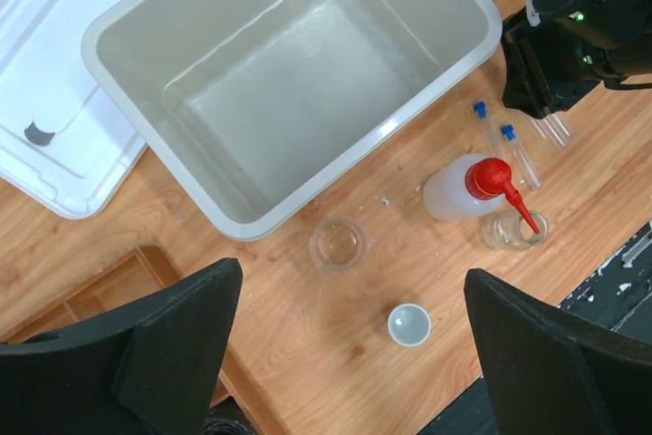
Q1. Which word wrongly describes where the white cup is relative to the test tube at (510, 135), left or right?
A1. Right.

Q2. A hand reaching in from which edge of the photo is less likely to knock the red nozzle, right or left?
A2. Left.

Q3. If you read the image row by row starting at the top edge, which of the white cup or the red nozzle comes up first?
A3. The red nozzle.

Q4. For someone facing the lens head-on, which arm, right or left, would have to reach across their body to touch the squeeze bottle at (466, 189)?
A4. Right.

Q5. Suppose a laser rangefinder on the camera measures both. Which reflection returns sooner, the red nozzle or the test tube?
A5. The red nozzle.

